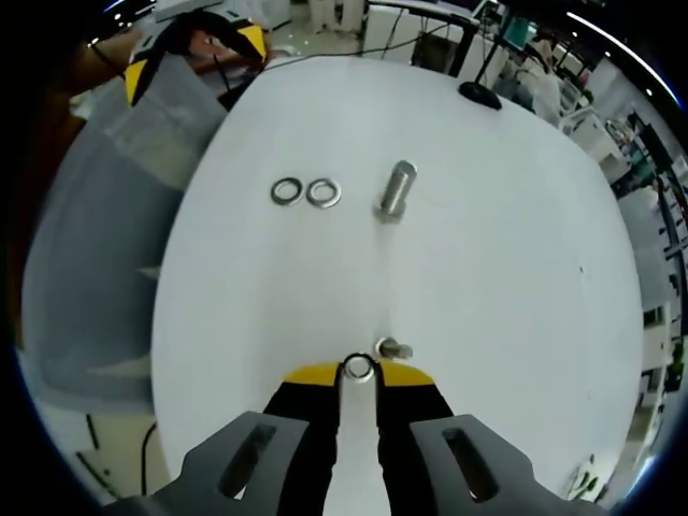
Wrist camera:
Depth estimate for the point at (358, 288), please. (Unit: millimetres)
The camera is 196 millimetres from the point at (358, 288).
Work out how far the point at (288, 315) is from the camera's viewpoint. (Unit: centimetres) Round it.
The point at (288, 315) sits about 18 centimetres away.
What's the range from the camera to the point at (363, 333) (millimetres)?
Its depth is about 184 millimetres.
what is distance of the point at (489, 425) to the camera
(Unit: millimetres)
Looks like 159 millimetres.
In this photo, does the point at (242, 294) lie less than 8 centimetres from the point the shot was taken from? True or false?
False
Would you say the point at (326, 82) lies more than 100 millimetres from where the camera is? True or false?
True
